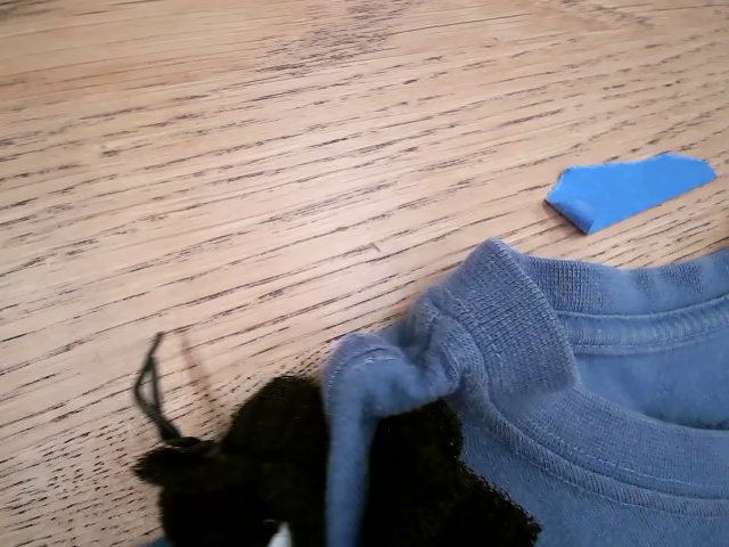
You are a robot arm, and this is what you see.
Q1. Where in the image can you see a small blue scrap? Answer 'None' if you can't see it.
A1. (x=628, y=189)

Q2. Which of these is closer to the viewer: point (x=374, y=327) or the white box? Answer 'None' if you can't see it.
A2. None

